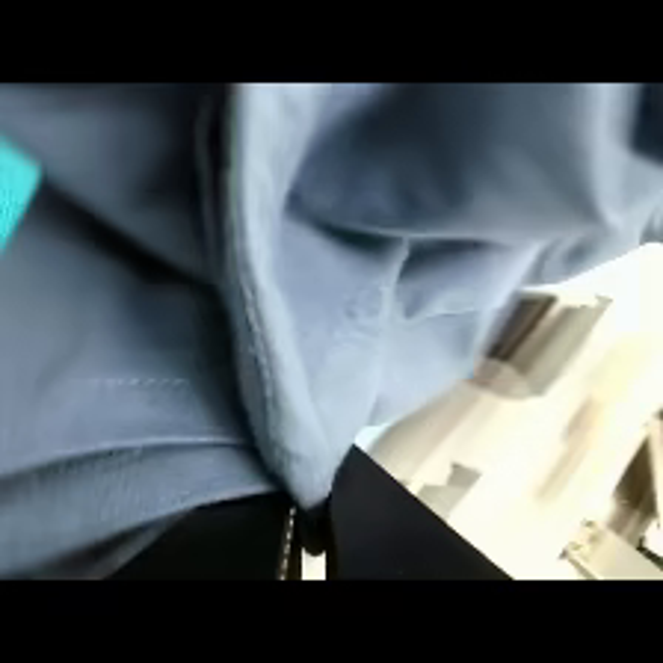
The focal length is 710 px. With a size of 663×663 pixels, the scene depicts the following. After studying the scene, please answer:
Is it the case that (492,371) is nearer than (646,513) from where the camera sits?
Yes

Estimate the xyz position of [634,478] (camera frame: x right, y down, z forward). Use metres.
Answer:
(0.250, 0.104, 0.546)

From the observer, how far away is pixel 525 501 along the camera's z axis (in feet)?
1.464

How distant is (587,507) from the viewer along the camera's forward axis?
499 mm

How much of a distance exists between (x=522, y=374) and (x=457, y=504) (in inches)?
3.46

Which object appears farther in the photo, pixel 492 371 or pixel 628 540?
pixel 628 540

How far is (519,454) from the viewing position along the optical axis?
430 mm

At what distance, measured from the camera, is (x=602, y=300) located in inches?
18.01

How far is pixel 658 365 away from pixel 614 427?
6.5cm

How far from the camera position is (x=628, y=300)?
48.1 centimetres

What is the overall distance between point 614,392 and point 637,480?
0.312 feet

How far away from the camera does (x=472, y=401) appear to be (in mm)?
397

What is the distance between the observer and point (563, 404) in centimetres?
45.2

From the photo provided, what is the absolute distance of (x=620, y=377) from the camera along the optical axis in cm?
50.3

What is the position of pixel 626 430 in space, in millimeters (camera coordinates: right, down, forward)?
(228, 63, 512)

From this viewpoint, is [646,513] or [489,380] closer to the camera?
[489,380]

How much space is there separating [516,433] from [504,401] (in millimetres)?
24

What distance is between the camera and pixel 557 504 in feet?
1.562

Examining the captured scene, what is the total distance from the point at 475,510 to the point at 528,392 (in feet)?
0.255

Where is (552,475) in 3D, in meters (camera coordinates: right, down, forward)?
(0.159, 0.086, 0.465)

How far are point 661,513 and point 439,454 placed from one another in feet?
0.988
